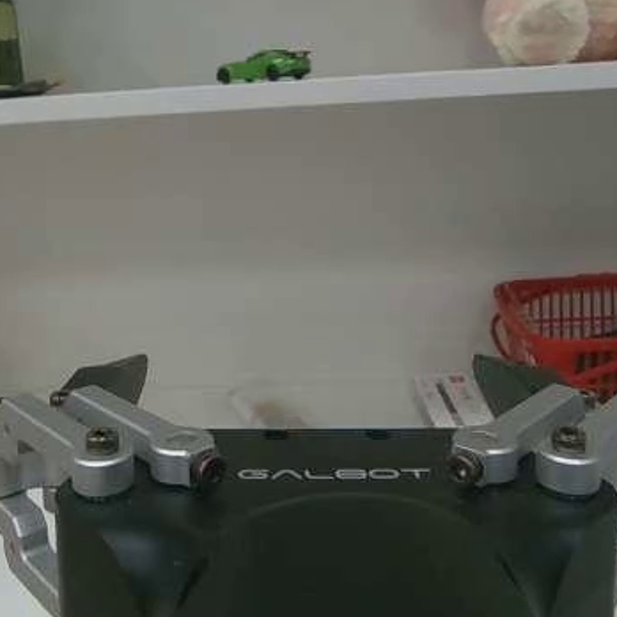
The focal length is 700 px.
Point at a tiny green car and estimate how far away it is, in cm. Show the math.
Pixel: (266, 64)
Edge pixels: (220, 69), (312, 62)
Apparent span = √((312 - 220)² + (69 - 62)²) = 92 px
Actual span ≈ 7.7 cm
Depth = focal length · actual span / apparent span = 700 · 7.7 / 92 = 58.6 cm
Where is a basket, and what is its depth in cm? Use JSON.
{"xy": [570, 321], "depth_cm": 75.7}
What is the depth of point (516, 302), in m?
0.69
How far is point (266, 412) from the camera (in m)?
0.72
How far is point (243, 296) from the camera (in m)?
0.78
